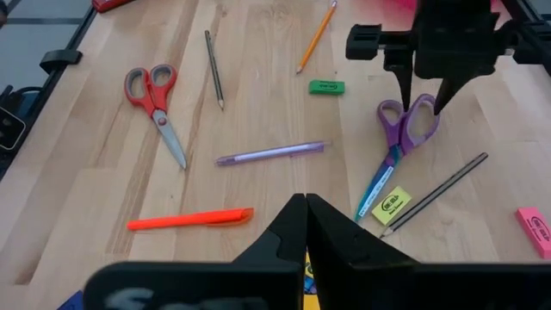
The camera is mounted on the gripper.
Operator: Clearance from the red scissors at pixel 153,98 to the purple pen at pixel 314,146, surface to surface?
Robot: 1.4 inches
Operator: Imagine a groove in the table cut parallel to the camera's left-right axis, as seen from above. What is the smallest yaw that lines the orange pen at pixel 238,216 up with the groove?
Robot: 5°
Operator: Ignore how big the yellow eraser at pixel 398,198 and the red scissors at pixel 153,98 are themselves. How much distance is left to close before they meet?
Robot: 8.7 inches
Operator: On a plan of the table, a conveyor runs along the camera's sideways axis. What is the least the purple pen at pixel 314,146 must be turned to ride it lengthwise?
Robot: 9°
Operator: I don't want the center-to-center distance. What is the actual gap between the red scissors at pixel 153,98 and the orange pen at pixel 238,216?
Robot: 2.5 inches
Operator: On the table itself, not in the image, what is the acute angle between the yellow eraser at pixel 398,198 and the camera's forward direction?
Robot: 55°
